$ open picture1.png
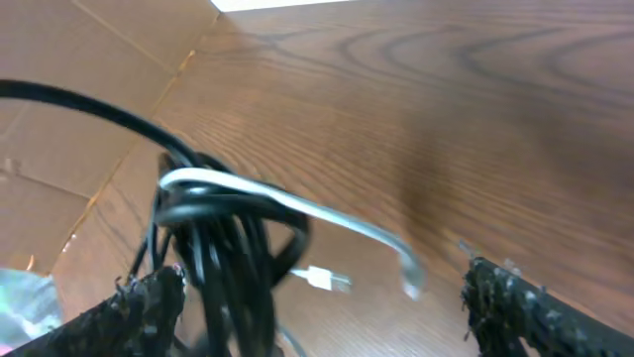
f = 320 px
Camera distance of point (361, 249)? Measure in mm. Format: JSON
{"value_mm": 355}

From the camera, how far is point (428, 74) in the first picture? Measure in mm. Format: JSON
{"value_mm": 402}

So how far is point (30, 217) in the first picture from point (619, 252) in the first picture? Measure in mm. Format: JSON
{"value_mm": 1038}

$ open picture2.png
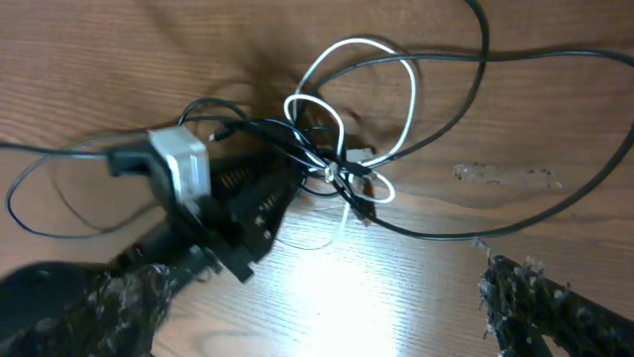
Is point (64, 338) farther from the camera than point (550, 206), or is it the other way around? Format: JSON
{"value": "point (550, 206)"}

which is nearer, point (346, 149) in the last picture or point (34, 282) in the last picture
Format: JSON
{"value": "point (34, 282) in the last picture"}

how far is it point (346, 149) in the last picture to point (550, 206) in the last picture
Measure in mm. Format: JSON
{"value_mm": 177}

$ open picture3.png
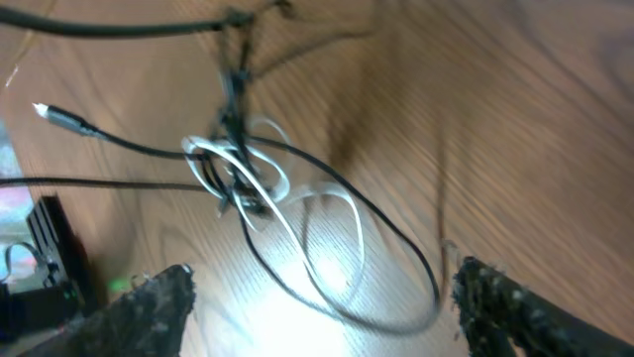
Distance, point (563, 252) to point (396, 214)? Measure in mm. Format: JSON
{"value_mm": 133}

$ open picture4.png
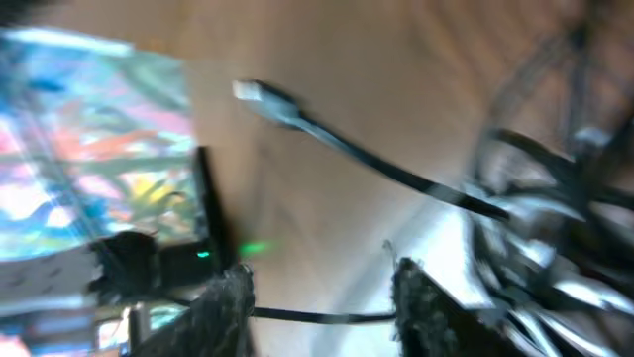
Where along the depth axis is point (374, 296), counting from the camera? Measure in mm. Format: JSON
{"value_mm": 228}

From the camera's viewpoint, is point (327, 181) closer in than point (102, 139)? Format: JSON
{"value": true}

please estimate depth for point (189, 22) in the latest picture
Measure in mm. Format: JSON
{"value_mm": 688}

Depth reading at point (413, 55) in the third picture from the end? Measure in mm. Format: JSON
{"value_mm": 272}

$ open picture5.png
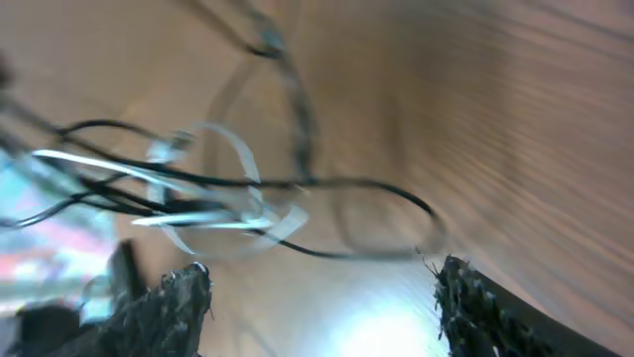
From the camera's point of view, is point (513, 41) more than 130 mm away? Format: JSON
{"value": true}

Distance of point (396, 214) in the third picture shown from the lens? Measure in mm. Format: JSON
{"value_mm": 310}

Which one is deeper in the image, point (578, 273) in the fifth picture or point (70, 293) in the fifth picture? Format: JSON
{"value": "point (70, 293) in the fifth picture"}

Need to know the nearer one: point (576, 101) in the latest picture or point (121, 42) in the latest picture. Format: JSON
{"value": "point (576, 101) in the latest picture"}

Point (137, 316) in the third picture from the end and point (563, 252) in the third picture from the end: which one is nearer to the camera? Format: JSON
{"value": "point (137, 316) in the third picture from the end"}

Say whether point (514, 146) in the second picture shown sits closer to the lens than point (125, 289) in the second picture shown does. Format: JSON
{"value": false}

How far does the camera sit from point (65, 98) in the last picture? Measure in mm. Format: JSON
{"value_mm": 768}

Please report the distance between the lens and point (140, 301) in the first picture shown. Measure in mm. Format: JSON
{"value_mm": 75}

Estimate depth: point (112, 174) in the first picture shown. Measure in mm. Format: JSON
{"value_mm": 833}

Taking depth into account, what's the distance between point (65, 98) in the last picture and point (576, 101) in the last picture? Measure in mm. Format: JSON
{"value_mm": 963}

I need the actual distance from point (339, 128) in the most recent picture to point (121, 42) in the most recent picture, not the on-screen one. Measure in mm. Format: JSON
{"value_mm": 690}

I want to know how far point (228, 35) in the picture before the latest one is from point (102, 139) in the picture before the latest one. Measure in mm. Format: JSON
{"value_mm": 703}

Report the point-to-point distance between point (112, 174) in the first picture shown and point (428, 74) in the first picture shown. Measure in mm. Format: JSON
{"value_mm": 805}

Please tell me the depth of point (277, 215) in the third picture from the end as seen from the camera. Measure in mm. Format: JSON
{"value_mm": 367}

